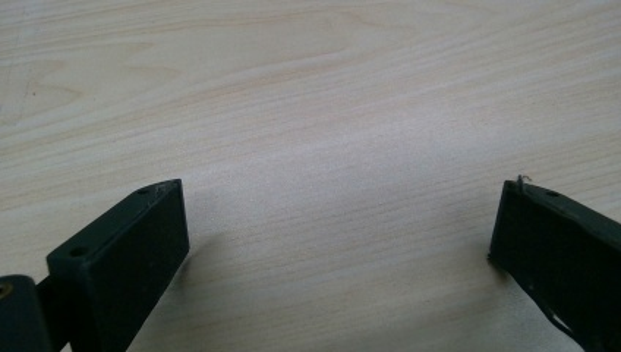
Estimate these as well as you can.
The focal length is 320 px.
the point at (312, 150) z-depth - 11.5 centimetres
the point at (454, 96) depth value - 12.4 centimetres
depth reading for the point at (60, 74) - 13.8 centimetres
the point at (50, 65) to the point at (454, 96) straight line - 17.5 centimetres
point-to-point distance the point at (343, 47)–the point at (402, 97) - 3.6 centimetres
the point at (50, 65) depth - 14.1 centimetres
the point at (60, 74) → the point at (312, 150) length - 11.8 centimetres
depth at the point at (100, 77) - 13.6 centimetres
